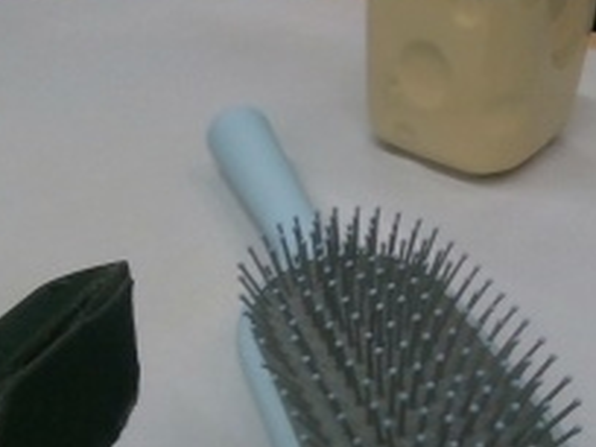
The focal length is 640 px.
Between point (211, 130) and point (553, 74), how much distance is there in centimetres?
15.1

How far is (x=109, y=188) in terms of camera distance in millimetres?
298

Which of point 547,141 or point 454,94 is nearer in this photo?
point 454,94

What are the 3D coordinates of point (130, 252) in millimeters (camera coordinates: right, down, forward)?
(-66, 12, 256)

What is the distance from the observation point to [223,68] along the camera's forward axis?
417mm

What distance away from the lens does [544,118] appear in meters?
0.281

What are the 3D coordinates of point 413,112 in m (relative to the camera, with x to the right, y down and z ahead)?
(0.053, -0.050, 0.288)

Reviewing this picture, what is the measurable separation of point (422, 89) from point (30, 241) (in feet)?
0.579

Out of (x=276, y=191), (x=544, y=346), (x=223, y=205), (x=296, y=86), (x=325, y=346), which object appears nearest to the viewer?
(x=325, y=346)

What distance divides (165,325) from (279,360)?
63mm

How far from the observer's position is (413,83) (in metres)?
0.280

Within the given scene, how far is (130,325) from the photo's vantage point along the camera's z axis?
88mm

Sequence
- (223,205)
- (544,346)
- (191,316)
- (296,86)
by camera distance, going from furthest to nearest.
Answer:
(296,86) > (223,205) > (191,316) > (544,346)

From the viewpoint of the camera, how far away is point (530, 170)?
0.294 metres

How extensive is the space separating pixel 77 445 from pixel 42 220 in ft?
0.729

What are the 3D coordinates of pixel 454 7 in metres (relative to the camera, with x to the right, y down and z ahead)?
(0.062, -0.085, 0.251)

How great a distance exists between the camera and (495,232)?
0.838 feet

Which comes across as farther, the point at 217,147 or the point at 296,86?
the point at 296,86

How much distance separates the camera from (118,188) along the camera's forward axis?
29.8cm

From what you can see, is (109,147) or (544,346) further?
(109,147)

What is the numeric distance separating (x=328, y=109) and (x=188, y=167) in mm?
94

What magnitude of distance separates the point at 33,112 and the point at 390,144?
0.667ft

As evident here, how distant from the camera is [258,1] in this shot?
54.2 centimetres
